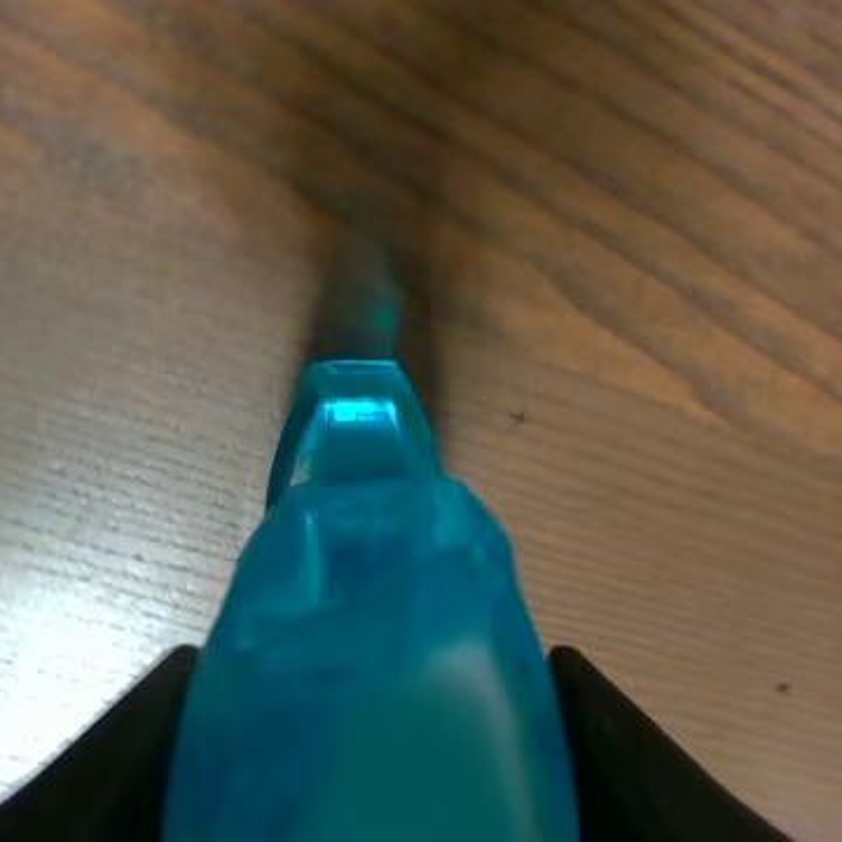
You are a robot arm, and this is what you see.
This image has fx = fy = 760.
[request] How far do I shift left or right to line up with the blue bottle in centimeters? Leave out the unit. Count right as positive.
[reply] 0.2
